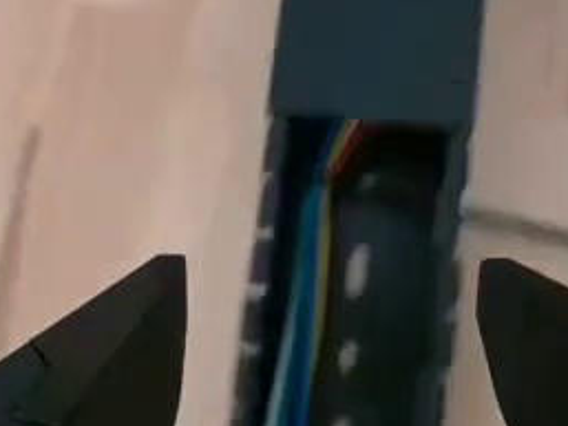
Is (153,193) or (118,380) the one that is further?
(153,193)

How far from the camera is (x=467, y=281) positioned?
0.675 ft

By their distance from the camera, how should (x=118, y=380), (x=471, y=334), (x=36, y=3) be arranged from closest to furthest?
(x=118, y=380), (x=471, y=334), (x=36, y=3)

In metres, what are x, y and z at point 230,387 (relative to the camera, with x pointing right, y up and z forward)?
(-0.016, -0.051, 0.213)

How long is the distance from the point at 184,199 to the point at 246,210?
0.02 m

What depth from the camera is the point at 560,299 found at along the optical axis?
90 millimetres

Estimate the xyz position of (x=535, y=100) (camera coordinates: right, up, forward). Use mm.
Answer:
(74, 33, 209)

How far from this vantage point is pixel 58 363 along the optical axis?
0.07m

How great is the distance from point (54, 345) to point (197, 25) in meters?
0.17

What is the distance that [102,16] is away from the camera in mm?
234

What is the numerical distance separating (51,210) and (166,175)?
3.9 centimetres

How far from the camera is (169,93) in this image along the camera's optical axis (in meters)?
0.23

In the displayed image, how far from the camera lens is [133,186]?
0.739ft

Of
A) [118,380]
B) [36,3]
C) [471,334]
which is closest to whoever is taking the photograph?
[118,380]

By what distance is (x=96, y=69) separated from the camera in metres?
0.23

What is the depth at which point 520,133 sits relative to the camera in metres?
0.21

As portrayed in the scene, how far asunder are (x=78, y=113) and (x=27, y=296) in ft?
0.20

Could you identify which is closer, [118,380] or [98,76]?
[118,380]

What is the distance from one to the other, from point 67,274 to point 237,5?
10.1cm

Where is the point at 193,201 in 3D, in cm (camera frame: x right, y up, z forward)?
(-2.8, 0.4, 22.2)

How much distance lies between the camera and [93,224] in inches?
8.90

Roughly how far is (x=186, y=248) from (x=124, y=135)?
42 mm

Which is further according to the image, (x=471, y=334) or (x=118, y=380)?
(x=471, y=334)
